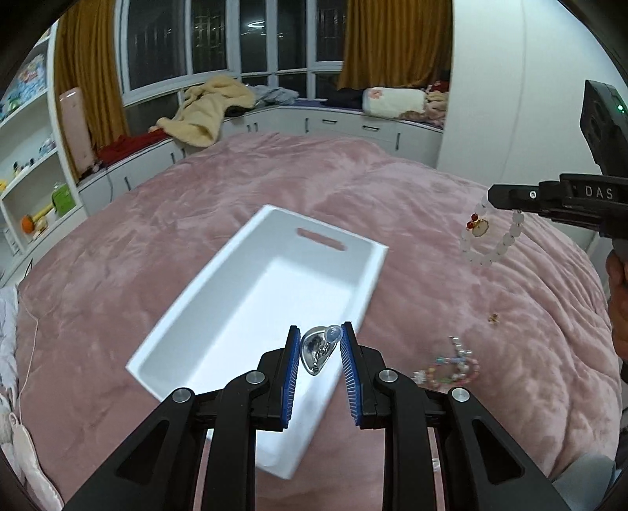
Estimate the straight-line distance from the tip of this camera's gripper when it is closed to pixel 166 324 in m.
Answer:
0.177

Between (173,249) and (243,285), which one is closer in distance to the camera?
(243,285)

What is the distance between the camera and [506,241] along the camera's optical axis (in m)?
0.143

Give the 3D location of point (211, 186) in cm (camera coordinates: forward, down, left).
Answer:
(67.1, -26.4, 32.8)

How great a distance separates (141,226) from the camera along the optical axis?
1.788 feet

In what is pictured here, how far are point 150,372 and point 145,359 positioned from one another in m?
0.018

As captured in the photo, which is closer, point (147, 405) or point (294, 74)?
point (147, 405)

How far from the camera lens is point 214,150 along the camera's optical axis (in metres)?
0.926

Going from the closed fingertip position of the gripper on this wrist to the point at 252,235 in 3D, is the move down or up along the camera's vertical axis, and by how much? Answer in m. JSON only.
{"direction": "up", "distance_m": 0.083}

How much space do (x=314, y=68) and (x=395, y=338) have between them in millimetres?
2697

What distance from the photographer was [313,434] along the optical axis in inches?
9.41

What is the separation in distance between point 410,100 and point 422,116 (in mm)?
141

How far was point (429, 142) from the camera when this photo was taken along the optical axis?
1.350m

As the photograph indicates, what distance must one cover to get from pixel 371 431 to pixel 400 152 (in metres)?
1.751

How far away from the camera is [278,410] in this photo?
0.067 metres

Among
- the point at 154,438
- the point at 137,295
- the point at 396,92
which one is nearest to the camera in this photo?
the point at 154,438

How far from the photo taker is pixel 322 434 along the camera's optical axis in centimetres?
23.8

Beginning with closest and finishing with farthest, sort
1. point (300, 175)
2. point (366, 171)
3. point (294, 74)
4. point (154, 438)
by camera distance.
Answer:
point (154, 438) → point (300, 175) → point (366, 171) → point (294, 74)

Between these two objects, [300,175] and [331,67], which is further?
[331,67]

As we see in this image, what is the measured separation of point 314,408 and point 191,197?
675mm

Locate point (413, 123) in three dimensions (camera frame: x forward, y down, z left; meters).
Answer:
(1.338, -1.013, -0.666)

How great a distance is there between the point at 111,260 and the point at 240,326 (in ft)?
1.476

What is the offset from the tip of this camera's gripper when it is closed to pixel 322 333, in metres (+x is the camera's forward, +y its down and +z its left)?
(-0.003, -0.001, -0.003)

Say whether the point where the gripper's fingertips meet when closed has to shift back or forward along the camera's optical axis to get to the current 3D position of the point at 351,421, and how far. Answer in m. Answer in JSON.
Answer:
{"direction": "forward", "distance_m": 0.119}

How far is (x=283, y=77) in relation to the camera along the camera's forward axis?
2.129 m

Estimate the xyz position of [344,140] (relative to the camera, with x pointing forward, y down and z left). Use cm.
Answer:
(76.6, -46.3, -9.7)

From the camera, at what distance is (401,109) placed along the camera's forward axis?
1.297 meters
